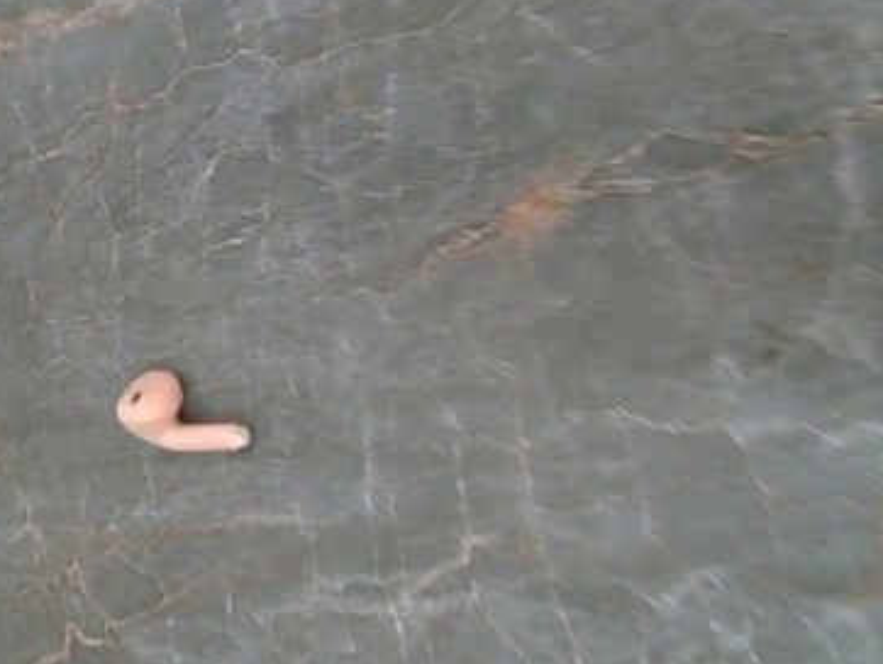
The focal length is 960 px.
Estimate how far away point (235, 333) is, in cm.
22.8
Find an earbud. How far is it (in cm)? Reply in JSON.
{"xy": [147, 411], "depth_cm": 22.2}
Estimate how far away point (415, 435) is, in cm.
21.1
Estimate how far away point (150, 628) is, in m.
0.23
